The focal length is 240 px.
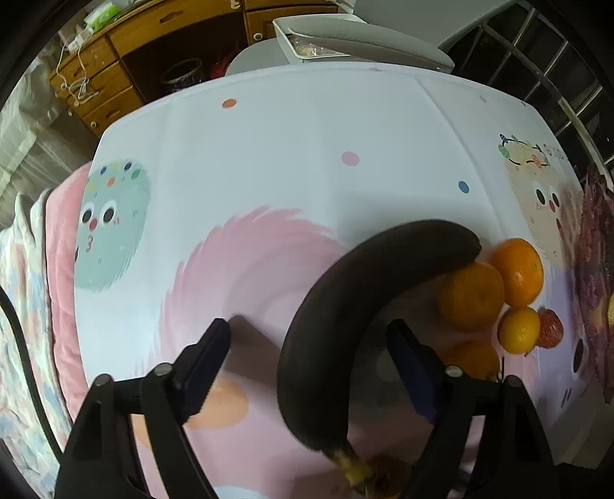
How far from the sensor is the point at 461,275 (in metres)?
0.10

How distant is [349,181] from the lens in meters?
0.14

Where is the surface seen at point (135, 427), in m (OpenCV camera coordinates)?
(-0.121, 0.118, 0.102)

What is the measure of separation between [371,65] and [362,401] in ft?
0.95

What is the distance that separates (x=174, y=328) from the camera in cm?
12.0

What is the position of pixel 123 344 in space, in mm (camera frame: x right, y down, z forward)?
(-122, 56, 116)

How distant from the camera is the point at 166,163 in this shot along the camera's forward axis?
14.5cm

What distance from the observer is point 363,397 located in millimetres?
113

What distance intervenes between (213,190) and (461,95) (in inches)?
10.86

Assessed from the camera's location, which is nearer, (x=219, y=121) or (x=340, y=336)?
(x=340, y=336)

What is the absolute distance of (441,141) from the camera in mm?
153

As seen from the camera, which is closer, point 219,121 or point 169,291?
point 169,291

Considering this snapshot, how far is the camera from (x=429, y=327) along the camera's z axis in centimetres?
12.1

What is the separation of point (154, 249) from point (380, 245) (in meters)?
0.13

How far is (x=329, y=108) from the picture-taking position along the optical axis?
157 mm

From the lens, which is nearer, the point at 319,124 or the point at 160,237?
the point at 160,237

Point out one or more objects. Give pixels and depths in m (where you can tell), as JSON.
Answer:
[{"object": "purple plate", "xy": [593, 245]}, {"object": "cloth", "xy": [268, 161], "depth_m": 0.144}, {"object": "banana", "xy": [345, 307], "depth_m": 0.097}]

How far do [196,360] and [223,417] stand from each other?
62mm
